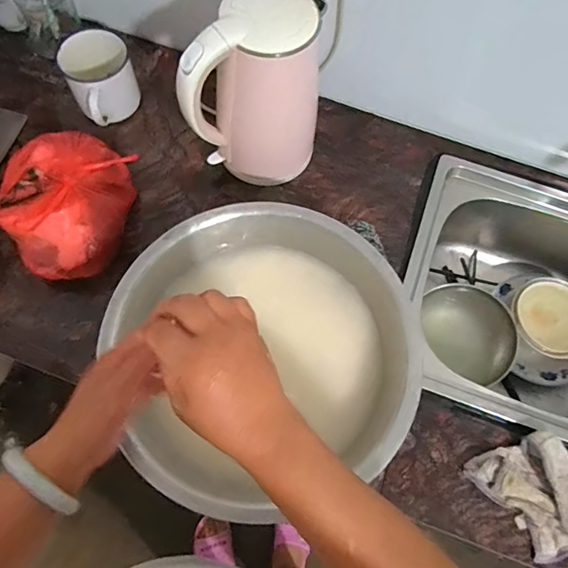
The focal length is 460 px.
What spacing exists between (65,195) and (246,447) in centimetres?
43.9

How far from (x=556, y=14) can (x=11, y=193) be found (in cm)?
81.5

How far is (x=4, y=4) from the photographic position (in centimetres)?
73.4

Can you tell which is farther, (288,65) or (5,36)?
(5,36)

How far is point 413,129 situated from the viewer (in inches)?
31.22

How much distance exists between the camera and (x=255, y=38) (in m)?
0.508

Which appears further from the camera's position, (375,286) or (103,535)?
(103,535)

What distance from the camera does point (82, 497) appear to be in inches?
46.43

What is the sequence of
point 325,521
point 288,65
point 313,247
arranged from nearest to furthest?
point 325,521
point 288,65
point 313,247

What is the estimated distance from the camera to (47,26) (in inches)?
29.31

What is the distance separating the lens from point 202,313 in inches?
13.35

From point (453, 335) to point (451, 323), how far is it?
21 millimetres

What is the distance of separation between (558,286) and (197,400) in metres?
0.702

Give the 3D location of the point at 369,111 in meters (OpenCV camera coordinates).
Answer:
(0.143, -0.290, 0.776)

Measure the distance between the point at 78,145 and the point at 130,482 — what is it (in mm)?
925

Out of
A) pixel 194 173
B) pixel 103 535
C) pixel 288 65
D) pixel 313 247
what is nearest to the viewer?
pixel 288 65

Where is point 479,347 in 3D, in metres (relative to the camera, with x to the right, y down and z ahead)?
(0.323, 0.105, 0.762)

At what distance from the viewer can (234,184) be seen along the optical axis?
0.737m

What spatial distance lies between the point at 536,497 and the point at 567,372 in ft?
1.013

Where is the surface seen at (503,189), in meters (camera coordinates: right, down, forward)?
(0.364, -0.158, 0.766)

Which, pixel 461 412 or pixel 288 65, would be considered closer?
pixel 288 65

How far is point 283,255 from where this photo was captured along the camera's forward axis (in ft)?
2.043

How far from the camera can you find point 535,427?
0.598 meters
